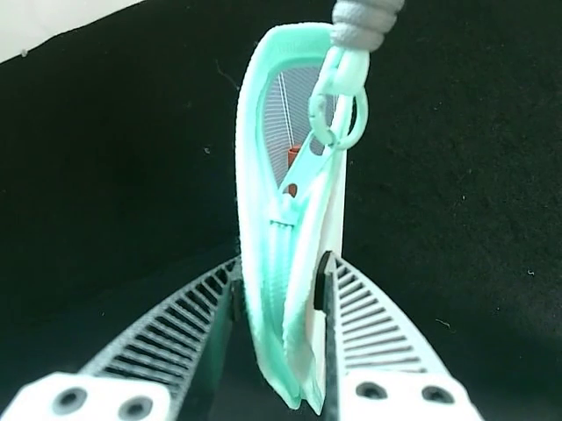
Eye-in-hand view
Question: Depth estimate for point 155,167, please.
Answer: Roughly 34.5 cm from the viewpoint.

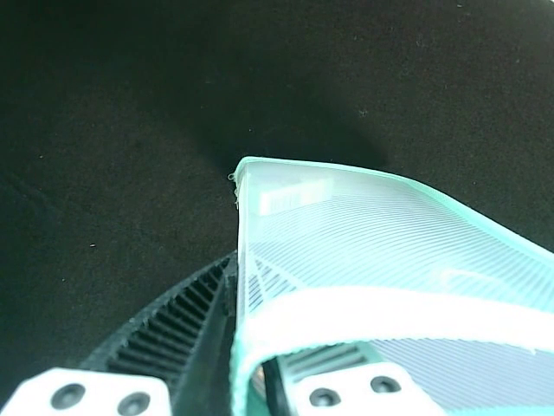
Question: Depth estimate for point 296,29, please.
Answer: Roughly 21.2 cm from the viewpoint.

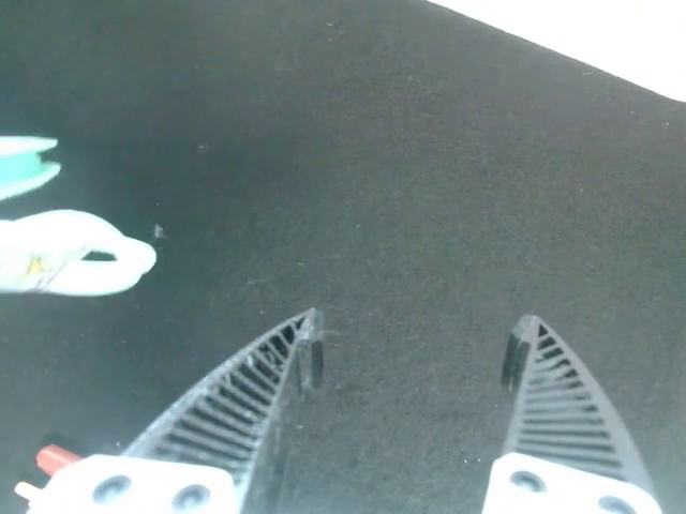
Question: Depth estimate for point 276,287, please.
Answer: Roughly 28.9 cm from the viewpoint.

